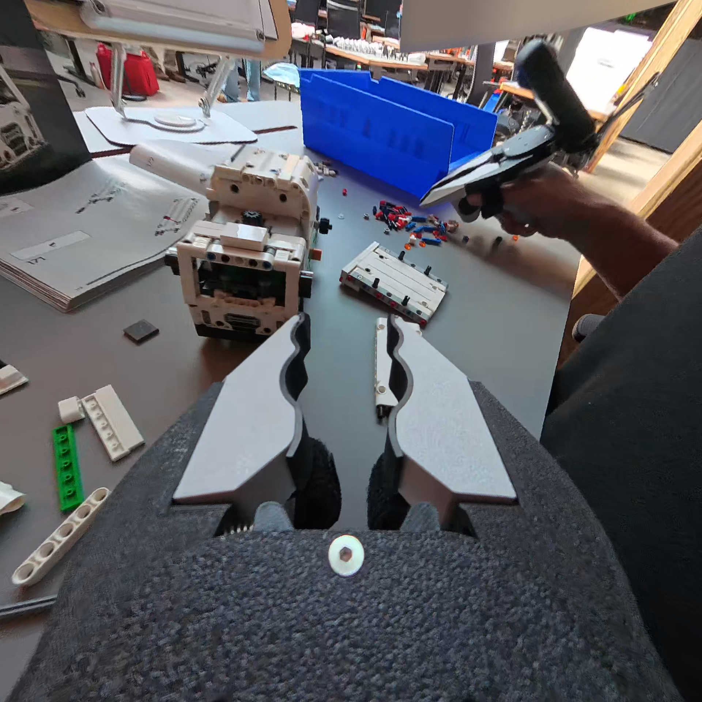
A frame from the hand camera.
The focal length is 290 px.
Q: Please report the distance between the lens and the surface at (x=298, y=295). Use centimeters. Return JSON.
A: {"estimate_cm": 18.8}
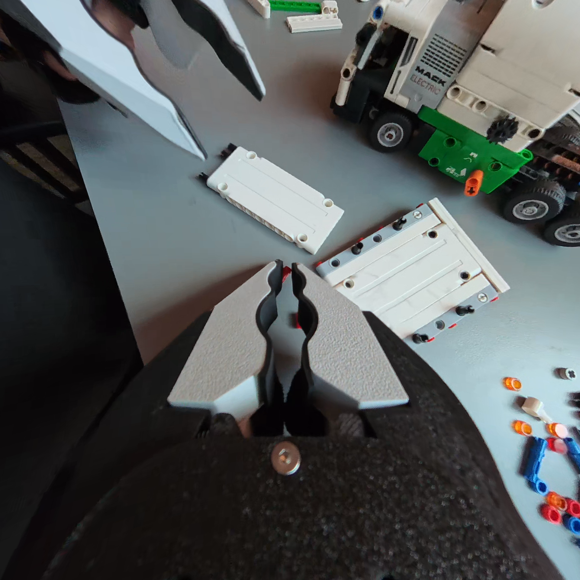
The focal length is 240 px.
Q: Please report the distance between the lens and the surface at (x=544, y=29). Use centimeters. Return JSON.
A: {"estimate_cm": 10.5}
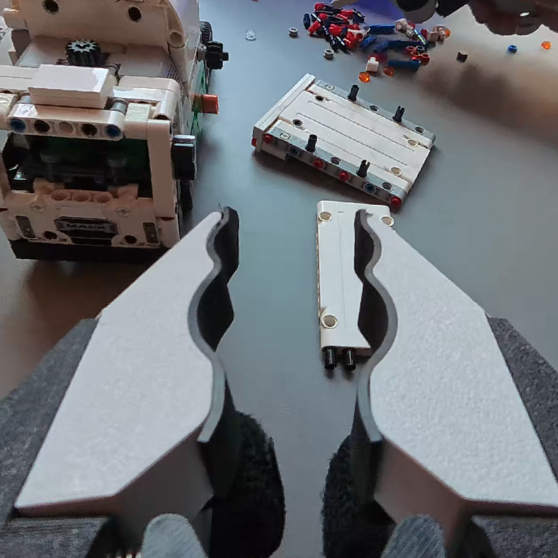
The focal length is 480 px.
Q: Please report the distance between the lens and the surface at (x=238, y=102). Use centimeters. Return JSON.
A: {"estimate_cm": 31.5}
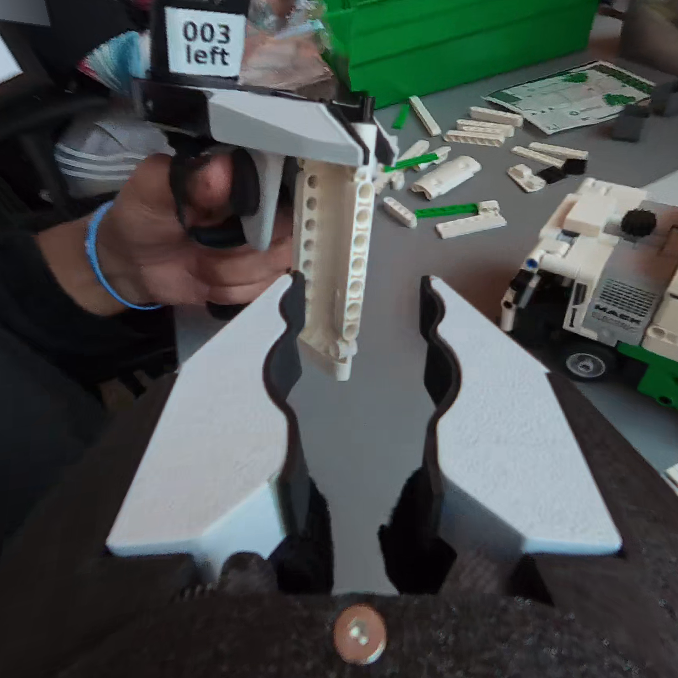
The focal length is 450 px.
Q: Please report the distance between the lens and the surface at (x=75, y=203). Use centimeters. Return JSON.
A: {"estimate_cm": 98.1}
